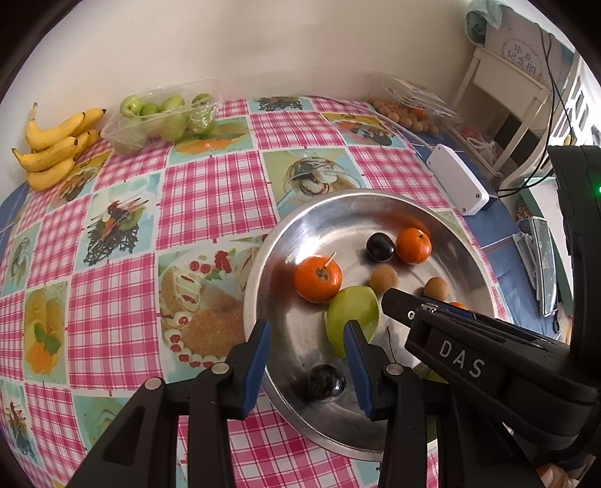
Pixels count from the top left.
### I want to know how far the steel bowl @ <259, 270> is from the camera. I need it in centimetres.
15.5

### From this vantage point, how far off is the orange @ <317, 278> in centimetres?
16.1

### What's the depth to the white box @ <456, 180> in centimetres?
26.3

### How big is the depth gap between pixel <148, 217> and pixel <175, 353> in centimetres?
5.1

### I'd like the distance from the camera to pixel <180, 349>. I need it in centimetres.
15.0

### In this picture, how far from the camera is pixel <156, 246> in centimetres?
18.5

